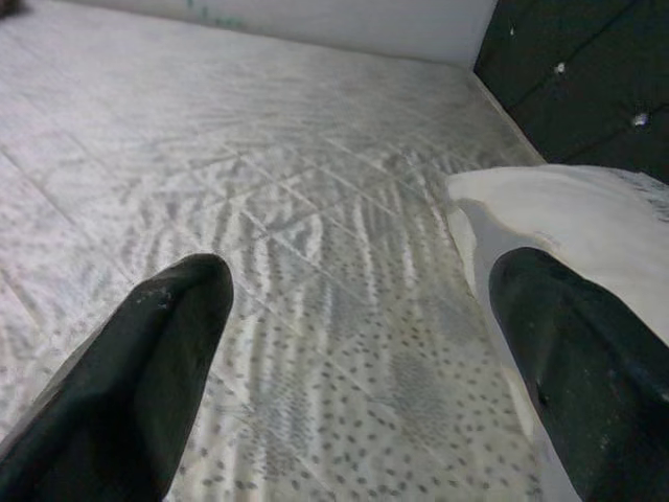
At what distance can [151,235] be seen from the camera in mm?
558

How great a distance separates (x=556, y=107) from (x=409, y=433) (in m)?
0.79

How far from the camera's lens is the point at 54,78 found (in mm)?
825

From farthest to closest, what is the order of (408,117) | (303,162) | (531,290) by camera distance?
(408,117), (303,162), (531,290)

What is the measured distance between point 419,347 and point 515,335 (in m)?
0.43

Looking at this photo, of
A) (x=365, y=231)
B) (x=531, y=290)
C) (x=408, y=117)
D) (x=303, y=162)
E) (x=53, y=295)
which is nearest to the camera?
(x=531, y=290)

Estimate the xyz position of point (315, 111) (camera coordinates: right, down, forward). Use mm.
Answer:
(-47, -299, 917)

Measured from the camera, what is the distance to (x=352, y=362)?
472 mm

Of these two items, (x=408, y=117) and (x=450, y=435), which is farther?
(x=408, y=117)

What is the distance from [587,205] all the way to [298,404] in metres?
0.40

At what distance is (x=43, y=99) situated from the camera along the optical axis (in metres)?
0.76

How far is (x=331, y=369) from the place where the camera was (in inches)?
18.11

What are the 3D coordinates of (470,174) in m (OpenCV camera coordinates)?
(0.210, -0.120, 0.670)

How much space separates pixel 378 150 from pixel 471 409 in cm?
53.5

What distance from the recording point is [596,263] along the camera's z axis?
1.463 ft

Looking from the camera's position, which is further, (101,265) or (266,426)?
(101,265)

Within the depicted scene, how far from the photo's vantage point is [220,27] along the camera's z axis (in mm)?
1209

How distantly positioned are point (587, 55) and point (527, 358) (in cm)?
96.2

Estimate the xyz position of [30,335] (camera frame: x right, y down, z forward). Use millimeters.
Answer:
(-308, 85, 428)

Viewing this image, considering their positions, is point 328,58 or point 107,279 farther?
point 328,58

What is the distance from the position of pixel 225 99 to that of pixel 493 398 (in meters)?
0.75

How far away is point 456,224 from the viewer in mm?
650

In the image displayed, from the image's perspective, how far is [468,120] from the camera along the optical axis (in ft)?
3.35
